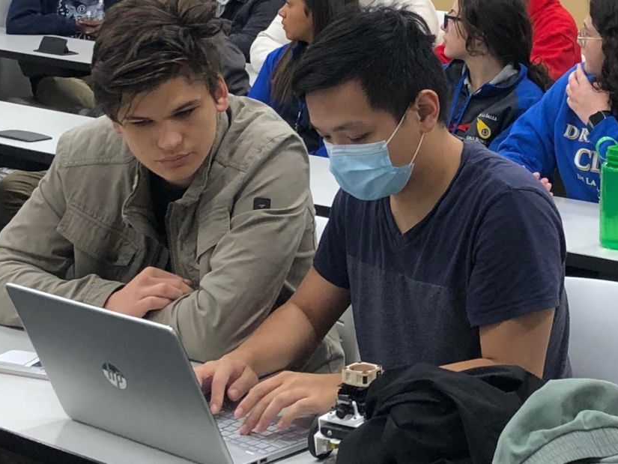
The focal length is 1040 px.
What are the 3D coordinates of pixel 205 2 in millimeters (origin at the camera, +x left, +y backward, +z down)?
(183, -1844, -407)

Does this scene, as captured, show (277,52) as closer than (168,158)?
No

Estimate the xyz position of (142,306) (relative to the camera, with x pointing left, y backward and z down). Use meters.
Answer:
(0.27, -1.70, 0.12)

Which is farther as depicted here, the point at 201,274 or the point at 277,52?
the point at 277,52

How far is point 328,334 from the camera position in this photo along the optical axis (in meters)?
1.81

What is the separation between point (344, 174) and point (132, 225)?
1.50ft

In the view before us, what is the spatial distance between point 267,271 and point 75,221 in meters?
0.40

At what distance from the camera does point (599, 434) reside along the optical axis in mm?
1056

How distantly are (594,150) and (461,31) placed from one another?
751mm

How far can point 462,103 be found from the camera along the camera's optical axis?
11.1ft

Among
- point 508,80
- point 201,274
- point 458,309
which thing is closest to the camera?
point 458,309

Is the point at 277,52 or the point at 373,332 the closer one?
the point at 373,332

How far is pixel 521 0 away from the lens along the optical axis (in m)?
3.30

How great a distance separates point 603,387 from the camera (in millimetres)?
1102

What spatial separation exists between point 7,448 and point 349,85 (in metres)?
0.70

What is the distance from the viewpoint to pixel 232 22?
18.4 ft

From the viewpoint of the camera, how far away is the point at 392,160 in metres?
1.53

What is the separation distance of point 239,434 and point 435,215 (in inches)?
16.7

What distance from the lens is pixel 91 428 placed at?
145 cm

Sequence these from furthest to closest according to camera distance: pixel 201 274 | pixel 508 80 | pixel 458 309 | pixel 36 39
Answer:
1. pixel 36 39
2. pixel 508 80
3. pixel 201 274
4. pixel 458 309

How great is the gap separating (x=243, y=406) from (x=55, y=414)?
0.93 feet

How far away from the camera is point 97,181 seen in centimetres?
189

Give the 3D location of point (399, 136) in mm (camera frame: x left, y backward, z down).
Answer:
(-133, -1527, -141)
